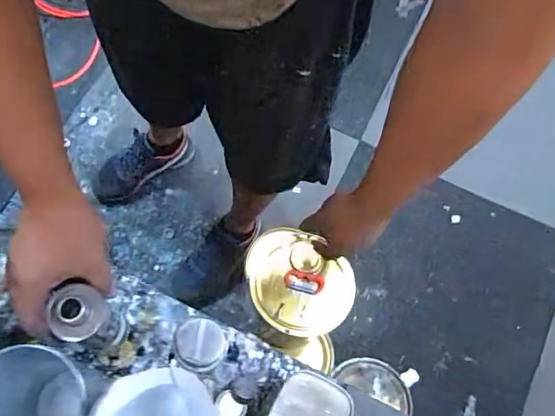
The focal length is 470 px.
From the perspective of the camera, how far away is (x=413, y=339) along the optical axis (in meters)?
1.115

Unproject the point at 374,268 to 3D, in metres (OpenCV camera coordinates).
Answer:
(0.230, 0.150, 1.153)

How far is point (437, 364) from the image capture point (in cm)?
110.2

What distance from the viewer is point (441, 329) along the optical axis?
3.726ft

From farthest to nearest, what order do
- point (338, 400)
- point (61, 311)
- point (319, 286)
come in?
point (319, 286) > point (61, 311) > point (338, 400)

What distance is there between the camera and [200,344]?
1.757ft

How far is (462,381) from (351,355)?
0.256 meters

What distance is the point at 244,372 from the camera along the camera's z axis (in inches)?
20.97

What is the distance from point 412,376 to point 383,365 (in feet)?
0.750

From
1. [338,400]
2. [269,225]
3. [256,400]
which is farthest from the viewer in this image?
[269,225]

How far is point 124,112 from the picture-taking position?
1.257m

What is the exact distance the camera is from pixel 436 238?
1221mm

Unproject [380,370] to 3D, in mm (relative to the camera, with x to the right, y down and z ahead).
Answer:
(191, 310, 889)

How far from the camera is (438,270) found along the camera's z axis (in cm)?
119.0

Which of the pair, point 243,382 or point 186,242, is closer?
point 243,382

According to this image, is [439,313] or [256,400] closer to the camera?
[256,400]

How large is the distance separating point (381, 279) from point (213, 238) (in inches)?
16.39

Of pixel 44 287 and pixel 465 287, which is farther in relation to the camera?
pixel 465 287

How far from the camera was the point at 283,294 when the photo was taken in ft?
2.391

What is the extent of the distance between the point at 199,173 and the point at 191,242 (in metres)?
0.186

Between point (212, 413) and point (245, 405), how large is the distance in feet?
0.501

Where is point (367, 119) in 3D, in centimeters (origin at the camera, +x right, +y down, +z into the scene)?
(23.7, -23.5, 132.9)

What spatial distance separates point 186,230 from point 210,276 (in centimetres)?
13.9
